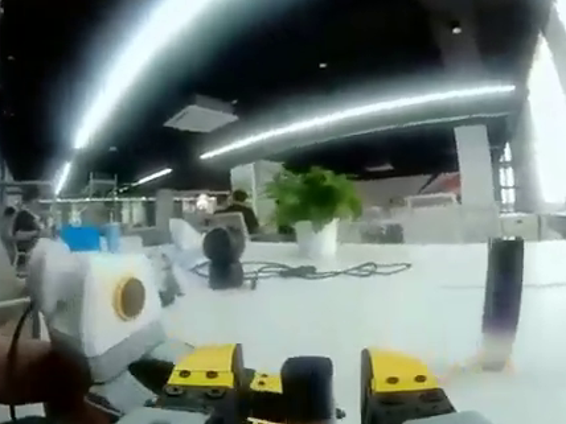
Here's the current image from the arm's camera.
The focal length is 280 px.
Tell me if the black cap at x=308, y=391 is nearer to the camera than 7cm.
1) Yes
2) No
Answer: 2
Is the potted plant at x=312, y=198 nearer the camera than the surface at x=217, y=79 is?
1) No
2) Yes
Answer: 2
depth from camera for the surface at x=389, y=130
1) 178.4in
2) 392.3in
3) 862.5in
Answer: 1
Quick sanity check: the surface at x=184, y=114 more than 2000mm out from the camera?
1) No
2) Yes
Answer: 2
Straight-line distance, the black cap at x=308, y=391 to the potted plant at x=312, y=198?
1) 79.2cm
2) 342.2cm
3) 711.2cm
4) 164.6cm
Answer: 1
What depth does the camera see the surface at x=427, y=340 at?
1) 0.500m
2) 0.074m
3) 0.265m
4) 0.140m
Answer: 3
